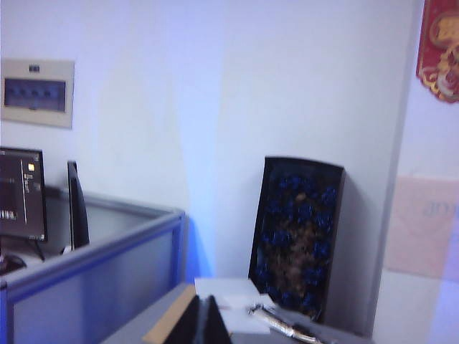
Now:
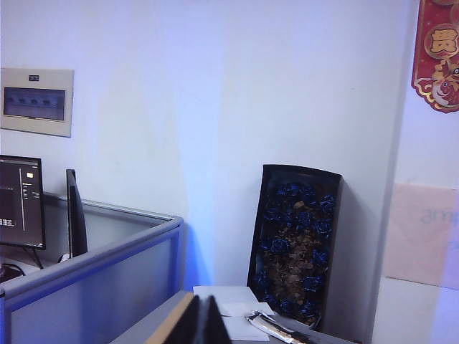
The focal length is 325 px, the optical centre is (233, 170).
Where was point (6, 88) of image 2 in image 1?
[6, 79]
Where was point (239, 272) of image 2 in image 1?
[240, 264]
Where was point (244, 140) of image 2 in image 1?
[246, 132]
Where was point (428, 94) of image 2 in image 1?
[433, 84]
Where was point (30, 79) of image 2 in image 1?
[30, 70]
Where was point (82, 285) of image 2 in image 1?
[83, 278]
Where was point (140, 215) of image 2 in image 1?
[141, 207]
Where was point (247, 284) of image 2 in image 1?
[249, 276]
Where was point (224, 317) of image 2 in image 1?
[224, 311]
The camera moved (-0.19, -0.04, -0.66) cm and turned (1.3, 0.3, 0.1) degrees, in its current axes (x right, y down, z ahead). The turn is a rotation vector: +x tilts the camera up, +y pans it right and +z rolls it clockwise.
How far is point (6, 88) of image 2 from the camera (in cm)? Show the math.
Match in image 1: (6, 79)
Lens distortion: small
With the camera's turn undone = (6, 79) rotated by (-1.3, -0.3, -0.1) degrees = (5, 87)
Disparity in x = 5 − 6 = -1 px, too small to triangulate
Estimated depth ≈ 141.5 cm
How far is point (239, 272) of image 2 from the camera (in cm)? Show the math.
Match in image 1: (240, 264)
Lens distortion: small
With the camera's turn undone = (240, 264) rotated by (-1.3, -0.3, -0.1) degrees = (239, 272)
Disparity in x = 239 − 239 = 0 px, too small to triangulate
Estimated depth ≈ 107.2 cm
